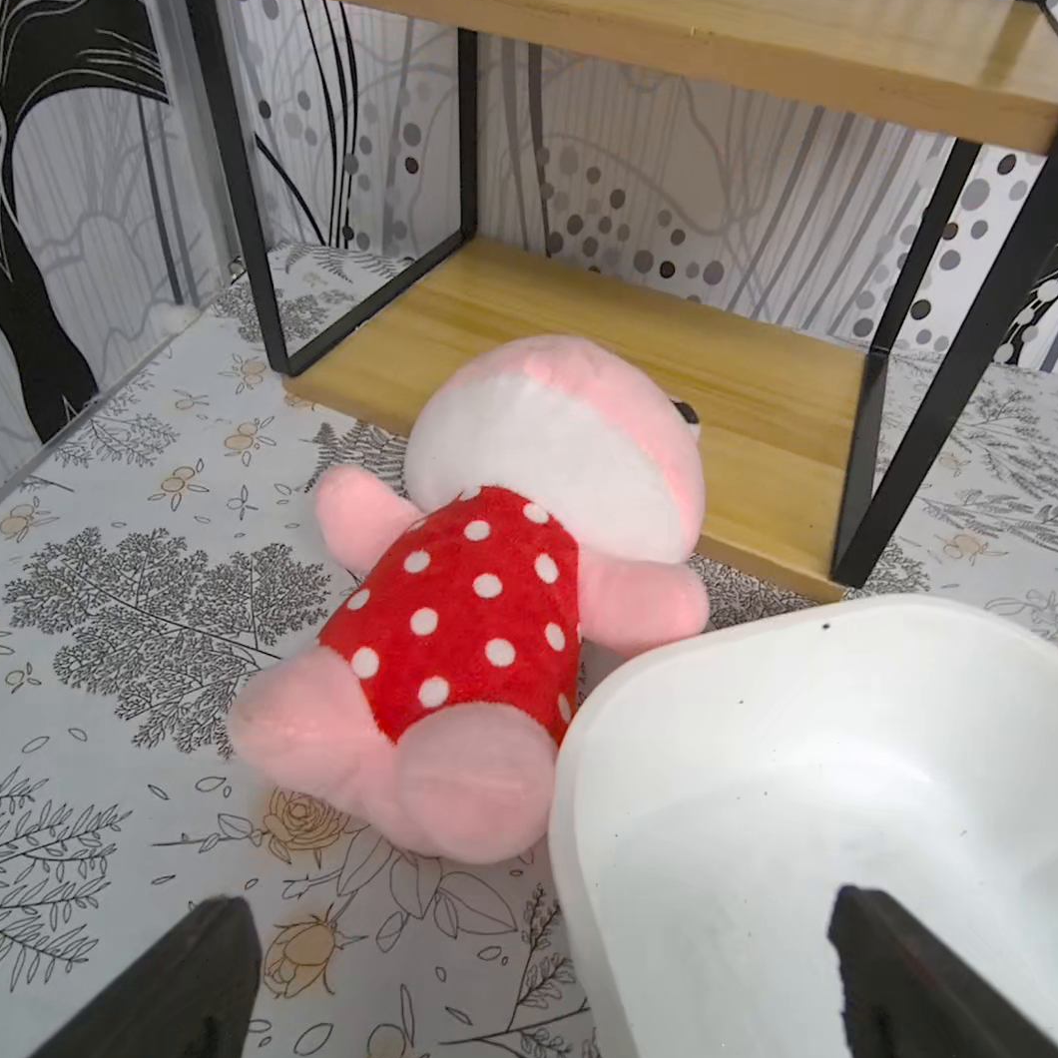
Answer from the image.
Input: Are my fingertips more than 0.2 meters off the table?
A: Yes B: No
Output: B
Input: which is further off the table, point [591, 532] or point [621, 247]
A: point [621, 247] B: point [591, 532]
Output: B
